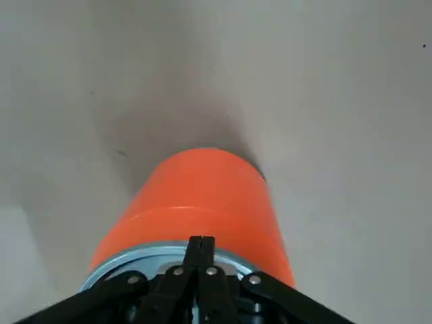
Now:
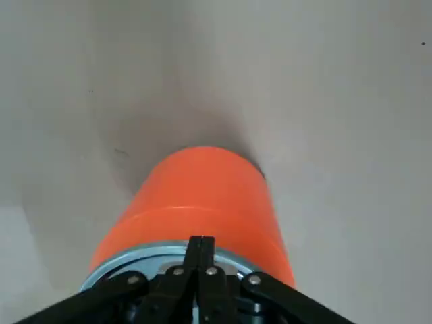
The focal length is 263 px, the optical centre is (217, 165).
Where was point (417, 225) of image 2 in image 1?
[415, 225]
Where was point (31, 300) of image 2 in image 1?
[30, 300]
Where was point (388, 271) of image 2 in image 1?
[387, 271]
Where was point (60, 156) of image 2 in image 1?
[59, 156]
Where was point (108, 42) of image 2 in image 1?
[107, 42]
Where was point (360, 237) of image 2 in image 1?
[359, 237]
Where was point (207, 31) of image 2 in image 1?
[206, 31]
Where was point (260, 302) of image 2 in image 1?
on the gripper
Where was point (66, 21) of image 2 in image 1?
[65, 21]
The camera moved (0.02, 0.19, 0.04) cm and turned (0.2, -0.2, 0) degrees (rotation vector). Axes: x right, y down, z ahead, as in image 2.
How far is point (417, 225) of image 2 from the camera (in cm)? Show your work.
Match in image 1: (415, 225)
Lens distortion: small
With the camera's turn undone = (415, 225) rotated by (-0.2, 0.2, 0) degrees = (417, 226)
Disparity in y = 226 − 225 = 1 px, too small to triangulate
Depth by eye ≈ 37.6 cm
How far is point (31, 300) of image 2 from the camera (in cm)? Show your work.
Match in image 1: (30, 300)
Lens distortion: small
With the camera's turn undone = (30, 300) rotated by (-0.2, 0.2, 0) degrees = (31, 301)
Disparity in y = 301 − 300 = 1 px, too small to triangulate
Depth by eye ≈ 44.6 cm
